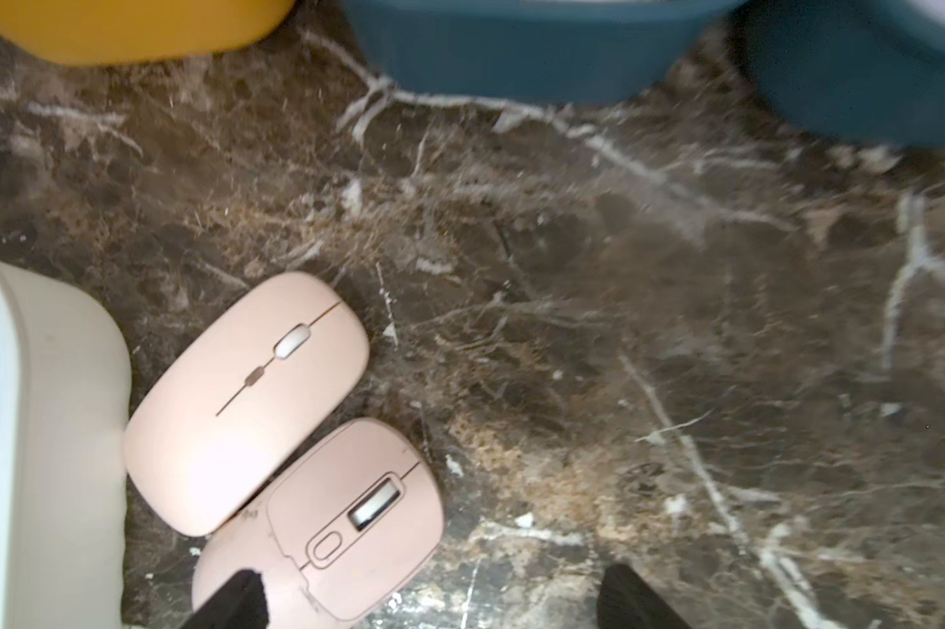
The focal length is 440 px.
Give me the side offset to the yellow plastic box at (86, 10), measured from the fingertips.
Left: 12.8 centimetres

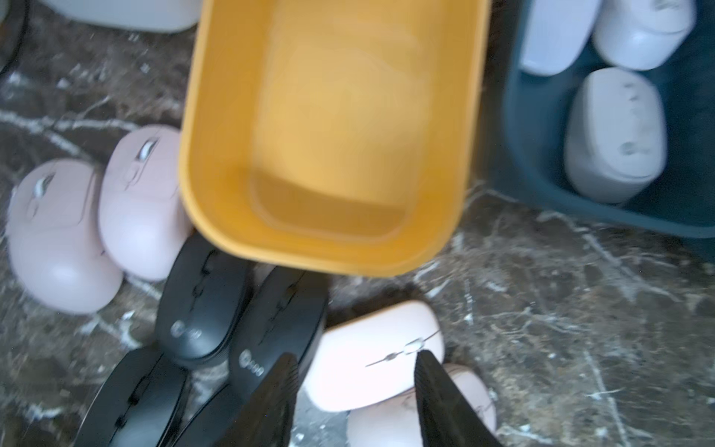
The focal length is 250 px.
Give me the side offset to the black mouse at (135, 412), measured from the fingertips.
Left: 15.9 centimetres

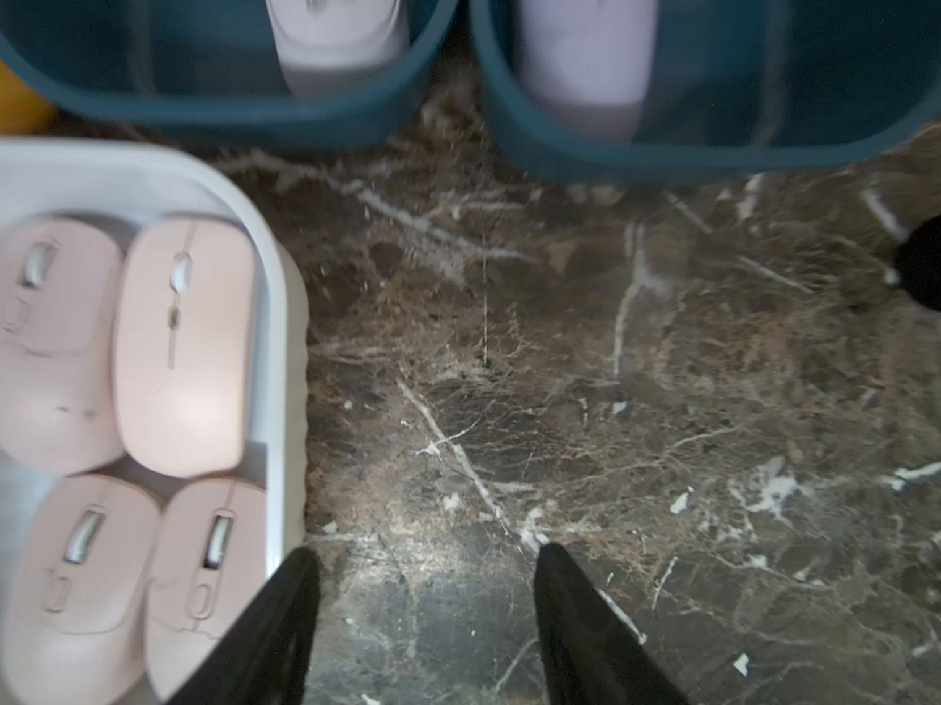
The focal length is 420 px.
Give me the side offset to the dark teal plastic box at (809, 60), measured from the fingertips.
Right: 16.6 centimetres

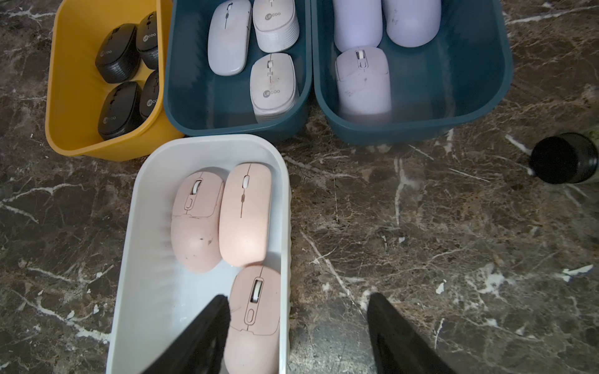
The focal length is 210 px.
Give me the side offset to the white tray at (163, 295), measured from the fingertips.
Left: 15.5 centimetres

